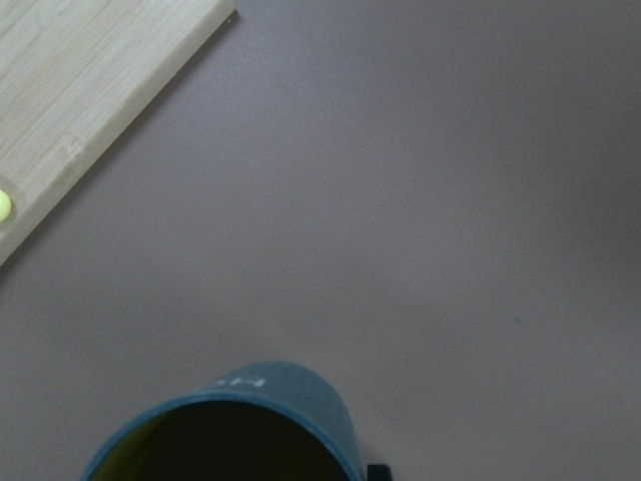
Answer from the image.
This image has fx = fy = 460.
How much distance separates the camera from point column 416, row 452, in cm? Close to 26.0 centimeters.
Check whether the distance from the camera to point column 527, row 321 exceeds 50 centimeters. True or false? false
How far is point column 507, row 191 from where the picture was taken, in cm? It's roughly 27.7 centimeters from the lens.
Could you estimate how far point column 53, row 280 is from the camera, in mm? I'd say 301 millimeters.
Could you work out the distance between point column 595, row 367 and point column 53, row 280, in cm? Around 33.3 centimeters.
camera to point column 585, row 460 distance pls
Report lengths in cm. 24.9 centimeters or so.
